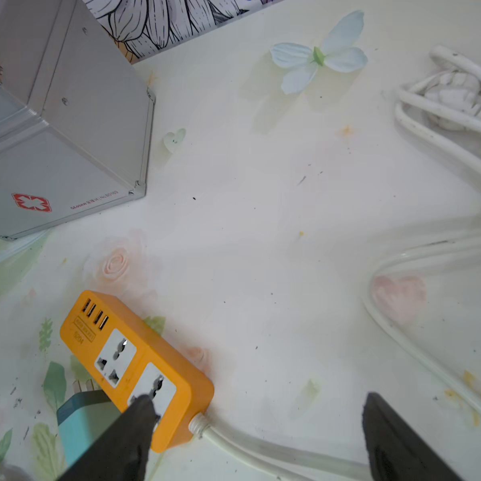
| nearest fingertip candidate the metal first-aid case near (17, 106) vs the orange power strip | orange power strip |
